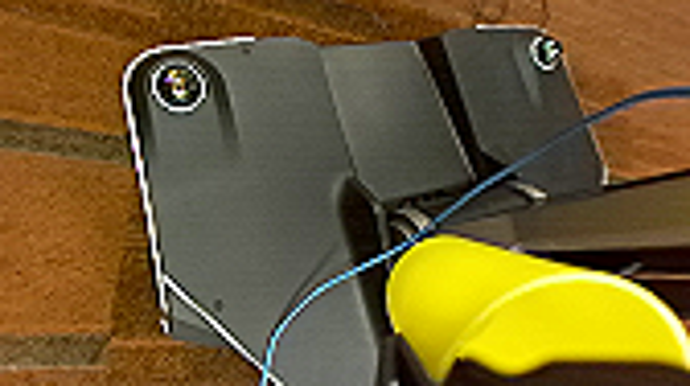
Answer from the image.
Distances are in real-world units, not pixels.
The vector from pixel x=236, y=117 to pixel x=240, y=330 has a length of 23 cm.
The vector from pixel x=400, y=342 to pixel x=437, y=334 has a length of 2 cm.
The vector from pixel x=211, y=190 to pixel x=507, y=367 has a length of 32 cm.
